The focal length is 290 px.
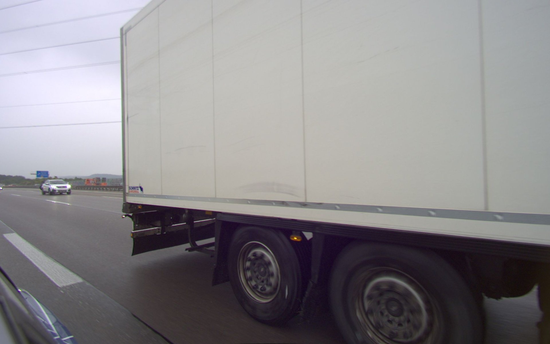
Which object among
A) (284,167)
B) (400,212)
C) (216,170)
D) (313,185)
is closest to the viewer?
(400,212)

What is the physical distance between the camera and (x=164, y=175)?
388 cm

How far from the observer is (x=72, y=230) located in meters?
8.93

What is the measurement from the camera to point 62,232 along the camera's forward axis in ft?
29.0

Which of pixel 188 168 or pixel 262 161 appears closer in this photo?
pixel 262 161

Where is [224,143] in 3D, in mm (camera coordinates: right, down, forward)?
(-482, -282, 2999)

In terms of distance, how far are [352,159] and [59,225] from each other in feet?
37.6

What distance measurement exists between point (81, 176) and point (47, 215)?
1023 cm

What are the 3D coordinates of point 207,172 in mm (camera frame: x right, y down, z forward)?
(-721, 15, 3243)

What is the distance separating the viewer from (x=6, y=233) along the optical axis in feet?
28.7

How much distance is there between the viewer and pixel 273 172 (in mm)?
2601

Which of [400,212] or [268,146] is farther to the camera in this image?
[268,146]

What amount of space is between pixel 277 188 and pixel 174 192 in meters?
1.72

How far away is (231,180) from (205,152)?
0.54 m

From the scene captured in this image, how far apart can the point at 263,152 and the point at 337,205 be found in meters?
0.94

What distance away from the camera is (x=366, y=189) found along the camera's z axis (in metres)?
2.03

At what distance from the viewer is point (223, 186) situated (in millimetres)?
3059

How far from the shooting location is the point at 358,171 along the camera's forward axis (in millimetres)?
2069

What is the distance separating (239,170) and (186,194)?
3.34 feet

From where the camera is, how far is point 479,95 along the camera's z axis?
1.61 metres

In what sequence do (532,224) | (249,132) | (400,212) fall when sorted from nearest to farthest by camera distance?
(532,224)
(400,212)
(249,132)

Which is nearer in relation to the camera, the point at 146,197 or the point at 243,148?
the point at 243,148

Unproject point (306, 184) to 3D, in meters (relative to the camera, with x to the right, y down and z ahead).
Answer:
(0.30, 0.11, 2.35)
